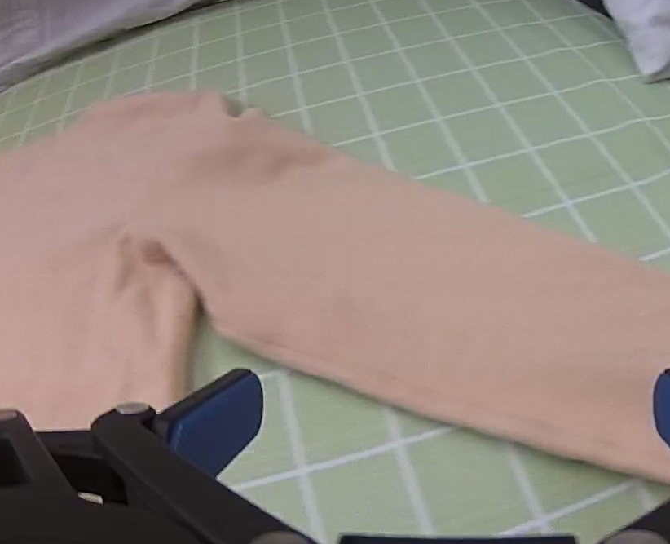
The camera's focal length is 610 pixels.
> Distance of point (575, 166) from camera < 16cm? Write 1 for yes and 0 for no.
0
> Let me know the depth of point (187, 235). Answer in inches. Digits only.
11.8
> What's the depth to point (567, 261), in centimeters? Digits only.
26.1
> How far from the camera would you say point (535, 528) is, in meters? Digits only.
0.190
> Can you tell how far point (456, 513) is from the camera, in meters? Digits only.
0.201
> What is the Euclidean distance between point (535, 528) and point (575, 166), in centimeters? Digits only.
19.4
